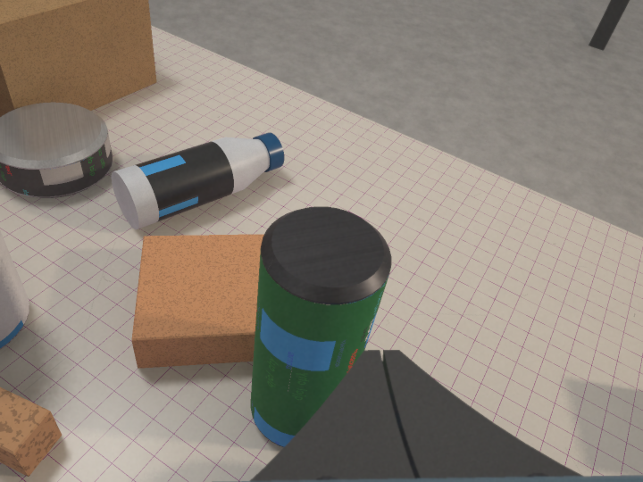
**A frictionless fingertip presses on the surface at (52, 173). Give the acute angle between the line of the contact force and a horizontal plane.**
0 degrees

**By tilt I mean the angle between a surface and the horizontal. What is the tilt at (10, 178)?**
90 degrees

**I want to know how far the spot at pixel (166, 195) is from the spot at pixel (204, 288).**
8.8 cm

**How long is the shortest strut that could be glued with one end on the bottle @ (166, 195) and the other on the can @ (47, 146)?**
2.7 cm

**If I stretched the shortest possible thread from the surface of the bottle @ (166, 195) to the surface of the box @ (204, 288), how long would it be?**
2.5 cm

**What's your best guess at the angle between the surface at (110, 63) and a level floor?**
90 degrees

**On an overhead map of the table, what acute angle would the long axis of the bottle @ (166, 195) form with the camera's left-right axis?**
38 degrees

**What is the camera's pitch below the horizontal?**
44 degrees

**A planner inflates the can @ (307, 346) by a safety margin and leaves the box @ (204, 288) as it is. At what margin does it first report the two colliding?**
0.5 cm

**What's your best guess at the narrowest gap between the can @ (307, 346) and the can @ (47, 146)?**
20.9 cm

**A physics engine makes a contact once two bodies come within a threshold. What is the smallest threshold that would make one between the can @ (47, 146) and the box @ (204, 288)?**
9.2 cm

